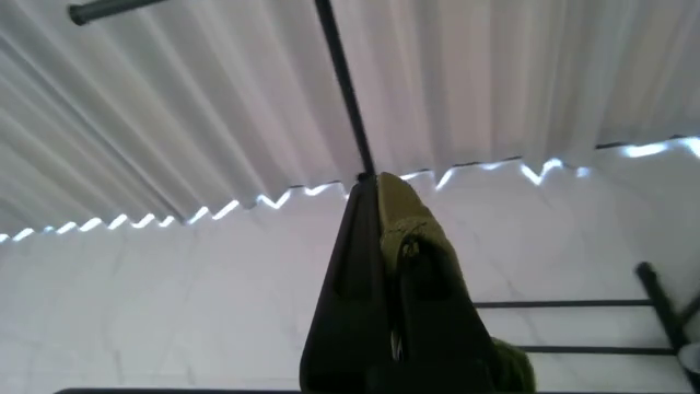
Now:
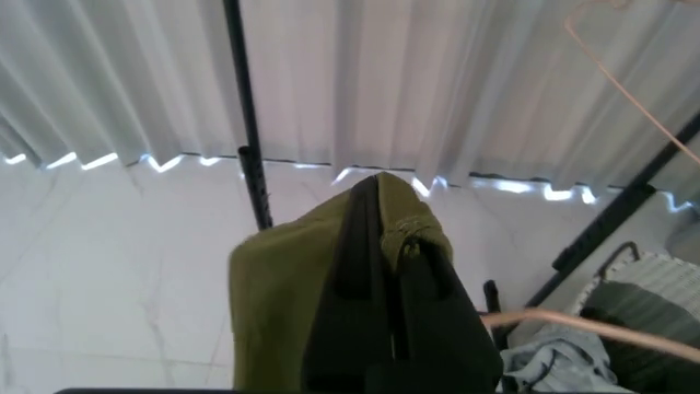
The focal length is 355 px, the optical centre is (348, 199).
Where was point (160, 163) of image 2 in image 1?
[274, 200]
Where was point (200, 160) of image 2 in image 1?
[306, 191]
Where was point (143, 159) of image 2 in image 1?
[259, 200]
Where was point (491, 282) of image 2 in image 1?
[645, 265]
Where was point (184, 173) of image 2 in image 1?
[295, 206]
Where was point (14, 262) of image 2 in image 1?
[182, 305]
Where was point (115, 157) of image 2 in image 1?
[236, 203]
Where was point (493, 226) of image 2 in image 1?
[631, 200]
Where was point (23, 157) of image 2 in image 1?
[171, 218]
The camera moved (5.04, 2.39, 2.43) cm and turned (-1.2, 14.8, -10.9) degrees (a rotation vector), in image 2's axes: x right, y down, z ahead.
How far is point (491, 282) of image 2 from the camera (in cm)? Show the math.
Match in image 1: (645, 265)
Lens distortion: small
Without the rotation = (645, 265) rotated by (1.2, -14.8, 10.9) degrees = (500, 287)
Disparity in x = 500 - 491 = 9 px, too small to triangulate
Depth by eye ~ 128.6 cm
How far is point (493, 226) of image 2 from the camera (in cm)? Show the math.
Match in image 1: (631, 200)
Lens distortion: small
Without the rotation = (631, 200) rotated by (1.2, -14.8, 10.9) degrees = (501, 231)
Disparity in x = 501 - 493 = 8 px, too small to triangulate
Depth by eye ~ 149.8 cm
